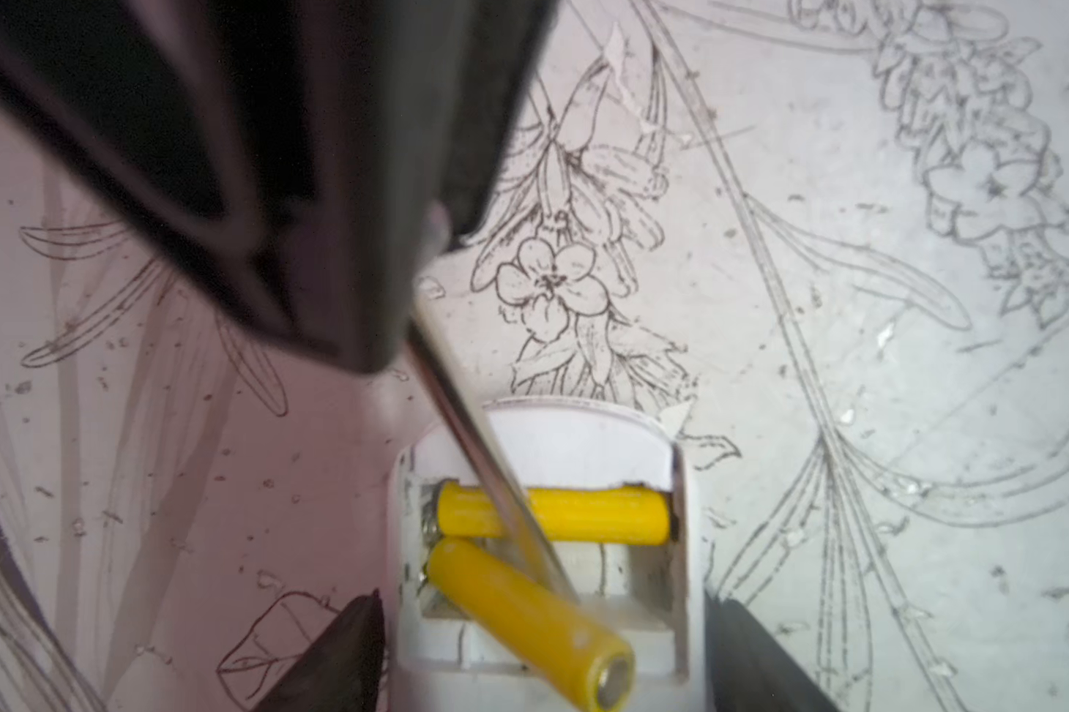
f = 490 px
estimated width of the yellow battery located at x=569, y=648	0.4 inches.
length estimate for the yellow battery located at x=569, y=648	1.5 inches.
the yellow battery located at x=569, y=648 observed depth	2.7 inches.
